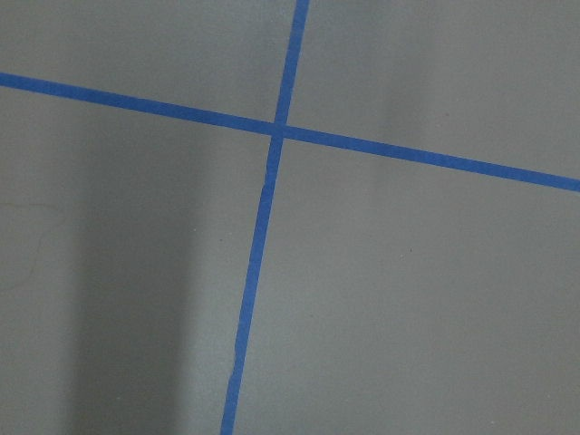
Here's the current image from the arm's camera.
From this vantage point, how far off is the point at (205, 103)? ~0.326 m
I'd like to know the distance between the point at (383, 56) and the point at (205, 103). ~0.146 m
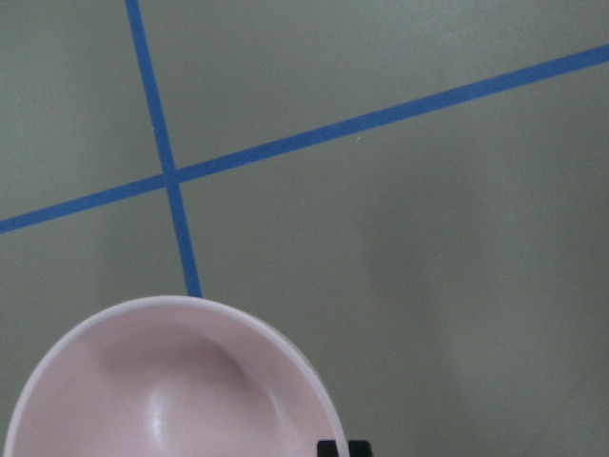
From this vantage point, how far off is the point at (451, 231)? ~0.261 m
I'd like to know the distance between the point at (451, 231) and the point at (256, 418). ~0.151 m
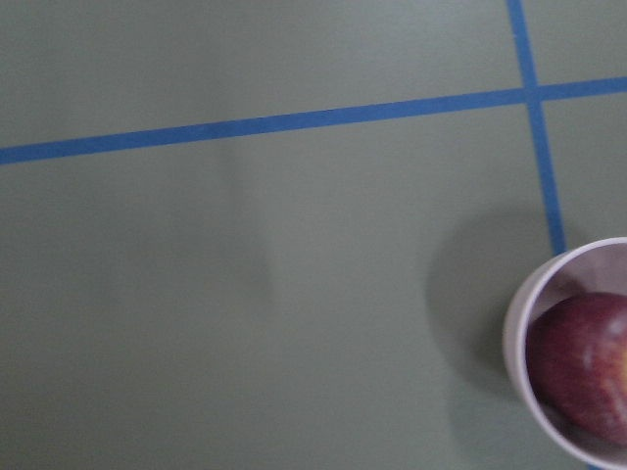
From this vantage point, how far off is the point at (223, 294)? ~0.274 m
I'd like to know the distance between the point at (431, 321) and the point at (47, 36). ~0.292 m
